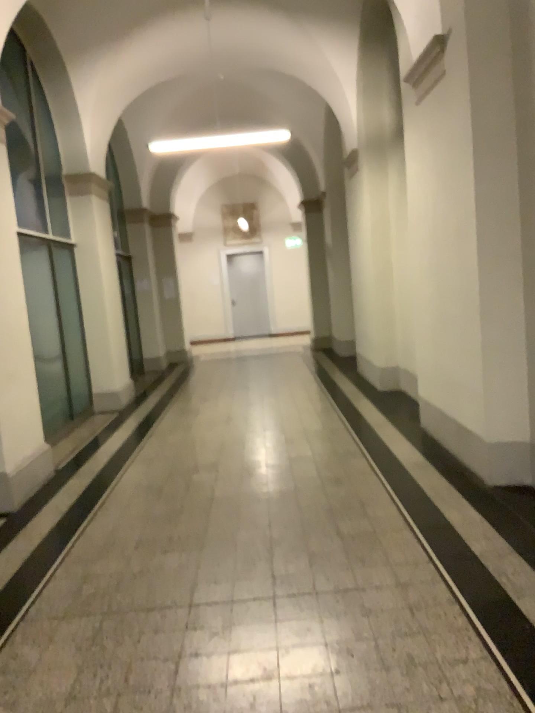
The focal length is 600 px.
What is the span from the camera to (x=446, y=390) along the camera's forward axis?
4734mm

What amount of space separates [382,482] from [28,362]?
292cm

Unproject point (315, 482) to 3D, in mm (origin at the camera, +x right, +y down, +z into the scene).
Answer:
(354, 972, 4379)

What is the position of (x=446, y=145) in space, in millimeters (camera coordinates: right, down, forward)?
(1255, -1425, 4195)

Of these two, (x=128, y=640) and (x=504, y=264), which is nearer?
(x=128, y=640)

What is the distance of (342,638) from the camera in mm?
2477

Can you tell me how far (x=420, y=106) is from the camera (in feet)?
15.5

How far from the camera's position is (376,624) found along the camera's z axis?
8.38 ft

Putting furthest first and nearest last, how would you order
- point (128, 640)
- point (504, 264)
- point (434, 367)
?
point (434, 367) > point (504, 264) > point (128, 640)

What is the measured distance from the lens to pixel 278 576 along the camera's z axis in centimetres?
303

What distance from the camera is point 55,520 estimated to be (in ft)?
13.4

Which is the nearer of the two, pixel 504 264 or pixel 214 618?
pixel 214 618

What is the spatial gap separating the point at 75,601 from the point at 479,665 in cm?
190

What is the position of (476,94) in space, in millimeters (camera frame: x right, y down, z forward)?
(1308, -1582, 3736)

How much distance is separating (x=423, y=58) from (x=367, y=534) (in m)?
3.45

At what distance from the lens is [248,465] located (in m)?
4.90

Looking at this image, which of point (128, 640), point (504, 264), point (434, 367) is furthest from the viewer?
point (434, 367)

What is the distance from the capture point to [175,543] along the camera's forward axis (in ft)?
11.6

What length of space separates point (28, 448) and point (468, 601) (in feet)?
11.4

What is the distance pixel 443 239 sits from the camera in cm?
447

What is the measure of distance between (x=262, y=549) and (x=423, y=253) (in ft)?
9.30

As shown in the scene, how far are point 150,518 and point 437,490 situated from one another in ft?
6.27
